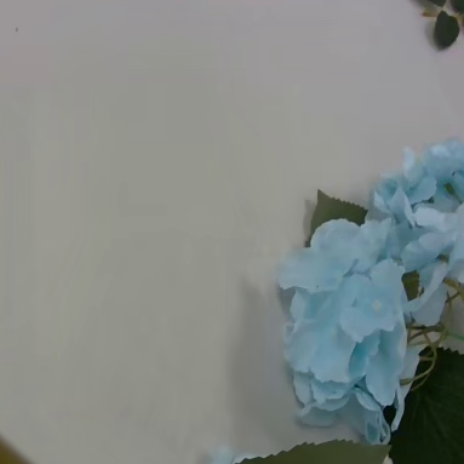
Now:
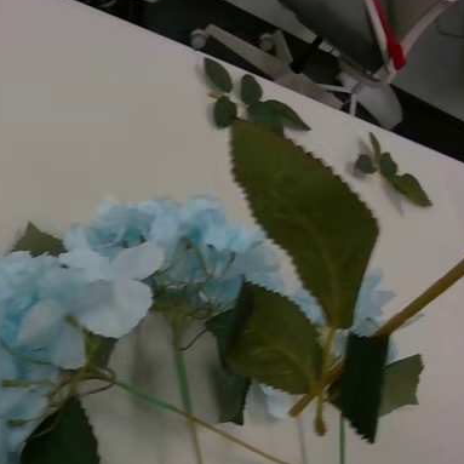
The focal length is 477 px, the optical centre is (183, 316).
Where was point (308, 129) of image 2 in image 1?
out of view
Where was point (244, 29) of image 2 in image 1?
out of view
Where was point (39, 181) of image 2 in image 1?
[307, 147]
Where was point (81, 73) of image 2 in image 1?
[306, 25]
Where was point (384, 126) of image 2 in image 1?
out of view
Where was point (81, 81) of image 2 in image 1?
[309, 34]
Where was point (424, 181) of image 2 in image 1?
out of view
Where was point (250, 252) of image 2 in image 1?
out of view
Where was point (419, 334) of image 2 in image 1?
out of view
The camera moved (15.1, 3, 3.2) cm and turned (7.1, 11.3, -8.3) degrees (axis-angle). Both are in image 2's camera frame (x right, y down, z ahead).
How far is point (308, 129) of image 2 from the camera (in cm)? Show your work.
Match in image 1: out of view, so can't triangulate
Depth ≈ 58.9 cm
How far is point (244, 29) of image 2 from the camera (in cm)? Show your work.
Match in image 1: out of view, so can't triangulate
Depth ≈ 200.2 cm
